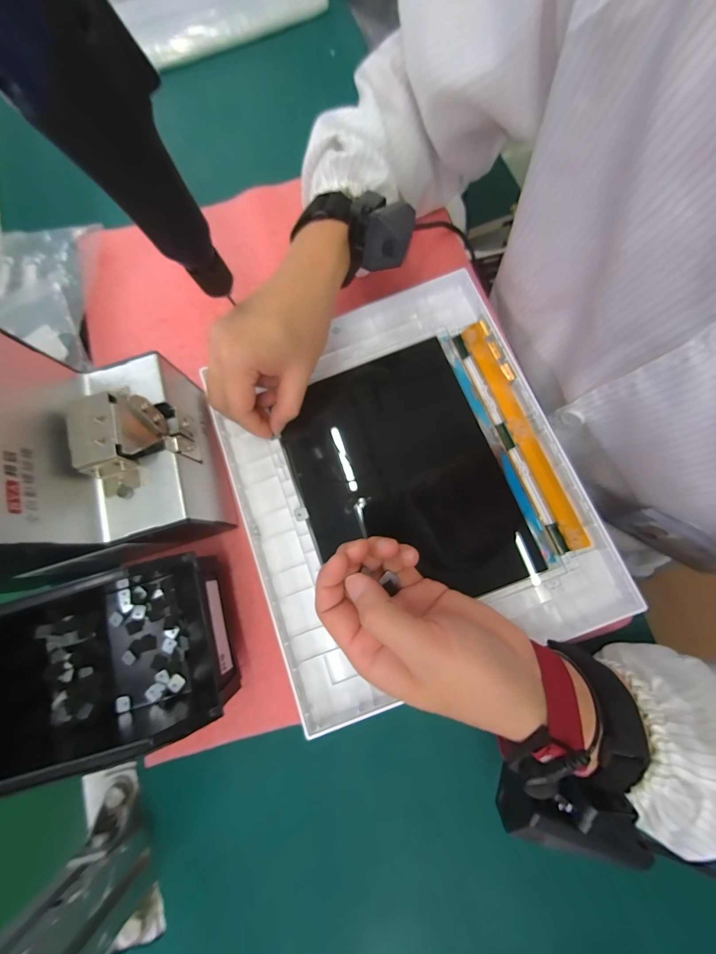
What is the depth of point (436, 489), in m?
0.25
